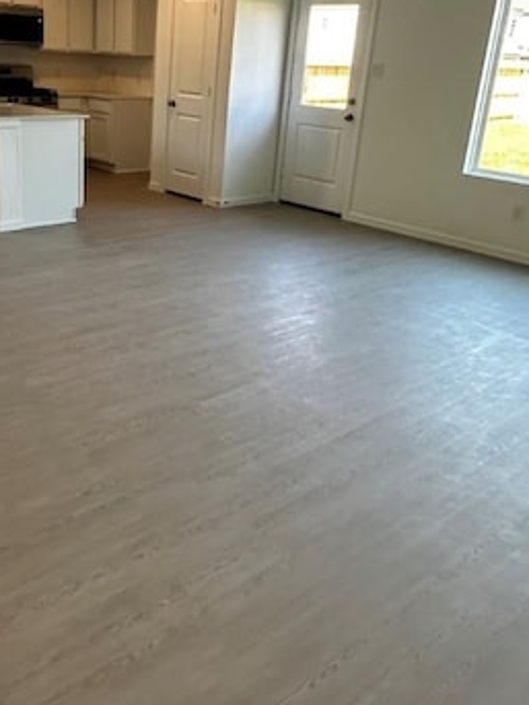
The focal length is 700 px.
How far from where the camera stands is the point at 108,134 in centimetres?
826

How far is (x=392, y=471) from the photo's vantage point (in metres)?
2.83

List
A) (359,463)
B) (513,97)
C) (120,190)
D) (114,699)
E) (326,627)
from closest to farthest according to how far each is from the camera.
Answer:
(114,699), (326,627), (359,463), (513,97), (120,190)

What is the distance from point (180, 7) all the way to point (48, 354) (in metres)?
4.69

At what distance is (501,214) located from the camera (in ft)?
19.7

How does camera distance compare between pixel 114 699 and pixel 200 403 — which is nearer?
pixel 114 699

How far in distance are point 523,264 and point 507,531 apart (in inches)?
149

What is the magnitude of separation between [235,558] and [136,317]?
6.75ft

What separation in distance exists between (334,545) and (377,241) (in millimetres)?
4232

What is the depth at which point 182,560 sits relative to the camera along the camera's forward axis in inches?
87.2

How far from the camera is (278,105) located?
7134 mm

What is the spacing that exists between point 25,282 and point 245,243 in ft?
6.64

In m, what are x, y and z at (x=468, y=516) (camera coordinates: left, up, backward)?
(-0.68, -0.56, -2.62)

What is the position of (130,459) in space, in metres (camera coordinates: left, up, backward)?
(0.53, -0.40, -2.68)

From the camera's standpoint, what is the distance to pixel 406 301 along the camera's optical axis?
4765mm

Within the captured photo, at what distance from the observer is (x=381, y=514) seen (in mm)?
2570

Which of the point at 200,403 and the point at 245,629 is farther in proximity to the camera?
the point at 200,403

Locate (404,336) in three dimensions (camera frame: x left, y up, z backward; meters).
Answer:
(-0.75, 0.11, -4.17)

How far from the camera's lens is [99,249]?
17.0 feet

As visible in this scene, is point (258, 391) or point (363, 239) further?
point (363, 239)

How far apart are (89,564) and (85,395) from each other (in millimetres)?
1098

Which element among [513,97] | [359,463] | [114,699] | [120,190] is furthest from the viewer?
[120,190]

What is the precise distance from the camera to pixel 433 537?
2.49 meters
